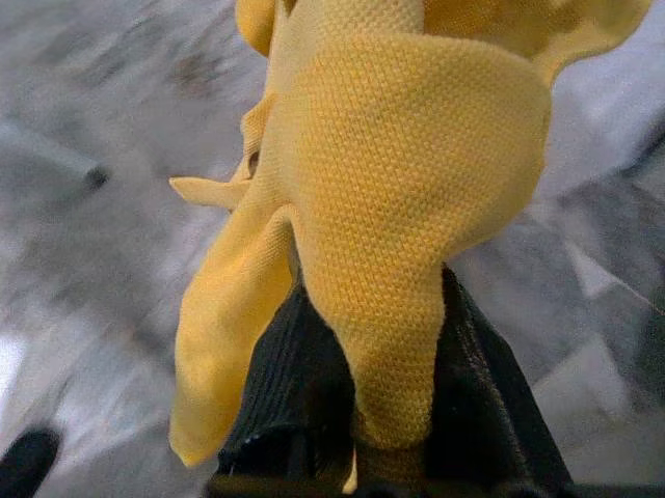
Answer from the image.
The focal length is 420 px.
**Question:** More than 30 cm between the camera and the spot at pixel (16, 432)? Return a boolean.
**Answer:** True

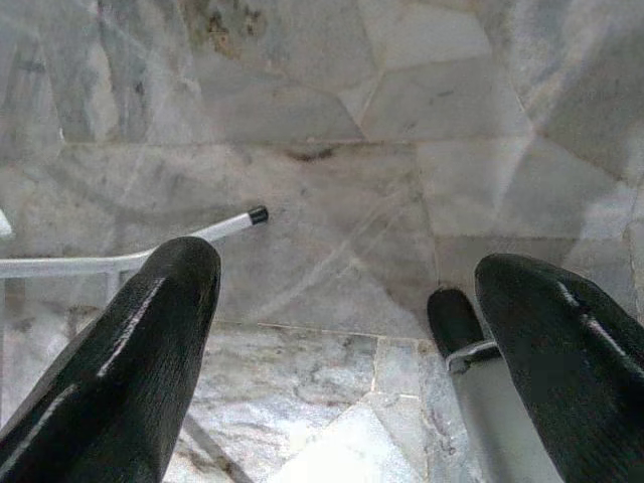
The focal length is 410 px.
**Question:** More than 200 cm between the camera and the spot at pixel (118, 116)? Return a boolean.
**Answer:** False

